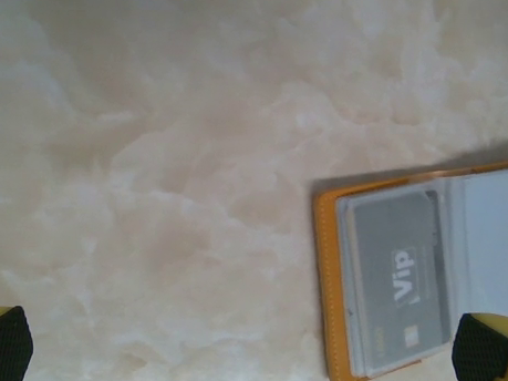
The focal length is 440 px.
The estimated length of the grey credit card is 8.7 cm.
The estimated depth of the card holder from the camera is 22.8 cm.
